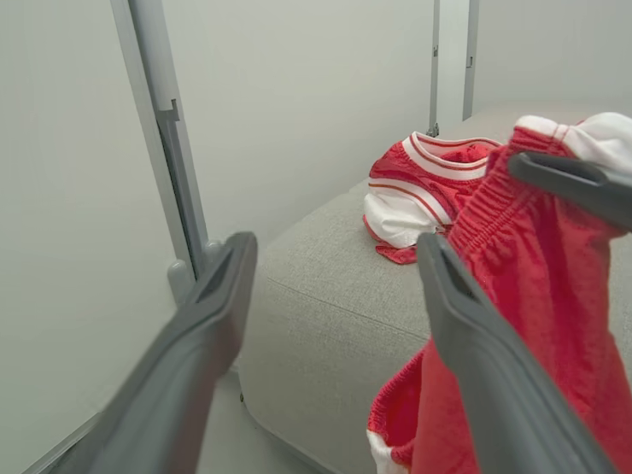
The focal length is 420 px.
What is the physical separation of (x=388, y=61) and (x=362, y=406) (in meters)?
1.001

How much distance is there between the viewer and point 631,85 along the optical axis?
3.208ft

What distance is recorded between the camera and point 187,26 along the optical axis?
2.120ft

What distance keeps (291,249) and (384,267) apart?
13.2cm

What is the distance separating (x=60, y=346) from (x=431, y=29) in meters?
1.332

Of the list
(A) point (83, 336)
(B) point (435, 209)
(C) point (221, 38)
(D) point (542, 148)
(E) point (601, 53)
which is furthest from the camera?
(E) point (601, 53)

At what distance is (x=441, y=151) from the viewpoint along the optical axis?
0.442 metres

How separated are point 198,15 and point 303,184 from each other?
0.425 metres

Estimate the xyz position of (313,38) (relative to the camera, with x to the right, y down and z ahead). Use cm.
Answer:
(-0.3, -42.9, 88.0)

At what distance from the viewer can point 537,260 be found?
0.475 ft

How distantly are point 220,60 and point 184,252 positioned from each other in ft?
1.112

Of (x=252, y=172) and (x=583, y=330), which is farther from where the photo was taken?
(x=252, y=172)

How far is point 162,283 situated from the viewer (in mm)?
730

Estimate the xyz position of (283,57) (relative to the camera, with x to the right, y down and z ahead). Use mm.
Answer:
(-64, -359, 824)

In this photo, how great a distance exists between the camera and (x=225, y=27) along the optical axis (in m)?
0.701

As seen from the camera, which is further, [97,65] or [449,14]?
[449,14]

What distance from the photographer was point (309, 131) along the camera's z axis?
0.948 metres

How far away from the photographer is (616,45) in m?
0.961

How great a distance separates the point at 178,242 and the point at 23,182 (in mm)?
255

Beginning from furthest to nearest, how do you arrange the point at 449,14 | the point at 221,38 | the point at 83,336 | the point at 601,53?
1. the point at 449,14
2. the point at 601,53
3. the point at 221,38
4. the point at 83,336

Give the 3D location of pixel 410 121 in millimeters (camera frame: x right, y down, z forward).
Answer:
(318, -387, 1361)

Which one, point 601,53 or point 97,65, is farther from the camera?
point 601,53

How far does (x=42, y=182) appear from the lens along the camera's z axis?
0.543 metres
